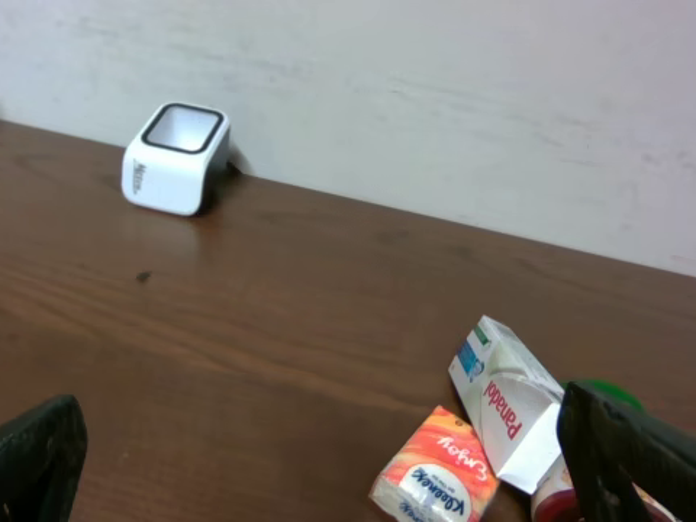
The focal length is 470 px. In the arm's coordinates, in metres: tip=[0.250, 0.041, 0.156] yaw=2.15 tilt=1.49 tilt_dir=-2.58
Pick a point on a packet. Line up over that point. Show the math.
Packet: at (437, 480)
Where the gripper would land: below the image
Gap right in the image ≈ 0.085 m
Gap up in the image ≈ 0.089 m
Image right, in the arm's axes = (cos(yaw), sin(yaw)) = (cos(2.15), sin(2.15)) = (-0.547, 0.837)
Image up, in the arm's axes = (-sin(yaw), cos(yaw)) = (-0.837, -0.547)
Move = gap right × image right + gap up × image up = 0.085 × (-0.547, 0.837) + 0.089 × (-0.837, -0.547) = (-0.121, 0.022) m
Goal = tip + move = (0.250, 0.041) + (-0.121, 0.022) = (0.129, 0.063) m
Length of the move = √((-0.121)² + 0.022²) = 0.123 m
Already lined up (within 0.02 m)? 0.123 ≥ 0.02, so no
